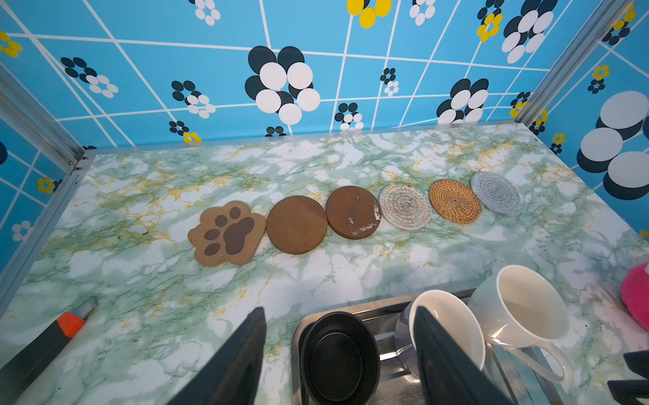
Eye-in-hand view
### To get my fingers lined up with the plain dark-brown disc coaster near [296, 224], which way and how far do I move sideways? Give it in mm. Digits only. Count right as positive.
-71

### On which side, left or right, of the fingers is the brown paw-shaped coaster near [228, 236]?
left

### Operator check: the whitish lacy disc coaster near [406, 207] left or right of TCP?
right

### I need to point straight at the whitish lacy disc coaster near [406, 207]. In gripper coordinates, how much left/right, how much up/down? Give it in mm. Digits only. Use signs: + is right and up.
141, -151

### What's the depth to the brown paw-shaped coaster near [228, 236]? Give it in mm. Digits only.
391

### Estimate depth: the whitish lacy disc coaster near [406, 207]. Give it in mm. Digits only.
460

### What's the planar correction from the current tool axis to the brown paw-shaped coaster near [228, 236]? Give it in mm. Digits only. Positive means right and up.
-186, -158

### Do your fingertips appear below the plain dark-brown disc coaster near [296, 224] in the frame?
yes

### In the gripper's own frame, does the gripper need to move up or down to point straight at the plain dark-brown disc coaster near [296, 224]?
down

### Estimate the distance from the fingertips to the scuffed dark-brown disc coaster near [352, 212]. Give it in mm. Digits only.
344

